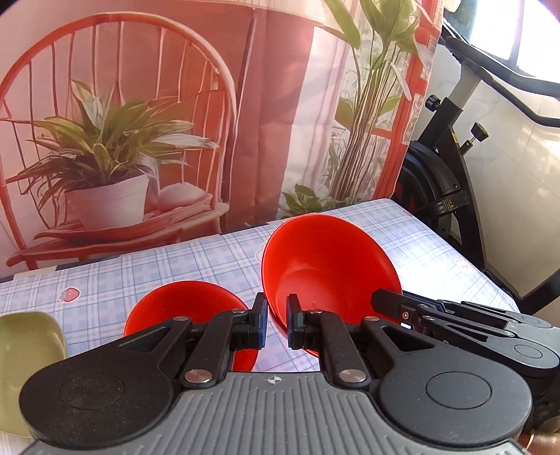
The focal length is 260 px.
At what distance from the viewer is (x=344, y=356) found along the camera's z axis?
0.068 m

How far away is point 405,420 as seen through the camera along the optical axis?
4.0cm

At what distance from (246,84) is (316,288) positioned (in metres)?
0.322

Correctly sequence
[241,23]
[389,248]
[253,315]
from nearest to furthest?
1. [253,315]
2. [241,23]
3. [389,248]

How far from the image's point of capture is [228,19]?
26.4 cm

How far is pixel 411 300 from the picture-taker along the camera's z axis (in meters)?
0.162

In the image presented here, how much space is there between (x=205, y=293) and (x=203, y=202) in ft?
0.871

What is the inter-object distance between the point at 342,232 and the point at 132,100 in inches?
12.49

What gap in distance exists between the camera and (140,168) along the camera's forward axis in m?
0.358

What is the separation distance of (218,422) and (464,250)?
83.2 cm

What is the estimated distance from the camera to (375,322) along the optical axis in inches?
3.58

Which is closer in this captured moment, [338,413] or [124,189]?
[338,413]

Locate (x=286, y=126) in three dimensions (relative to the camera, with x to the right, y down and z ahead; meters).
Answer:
(0.020, -0.200, 0.444)

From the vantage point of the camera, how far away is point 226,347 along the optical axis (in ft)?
0.248

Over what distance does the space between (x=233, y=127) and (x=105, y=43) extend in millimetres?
248

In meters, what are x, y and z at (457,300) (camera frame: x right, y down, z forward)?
(0.290, 0.101, 0.333)

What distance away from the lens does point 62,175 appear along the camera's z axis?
28.7cm

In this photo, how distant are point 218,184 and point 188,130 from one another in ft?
0.422

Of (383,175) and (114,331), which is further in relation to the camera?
(383,175)

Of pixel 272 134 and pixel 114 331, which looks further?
pixel 272 134

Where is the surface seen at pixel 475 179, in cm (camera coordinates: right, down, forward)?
(77.3, -21.9, 77.1)

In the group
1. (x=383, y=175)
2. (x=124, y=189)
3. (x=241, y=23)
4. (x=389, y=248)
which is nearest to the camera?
(x=241, y=23)

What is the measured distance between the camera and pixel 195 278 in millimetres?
317
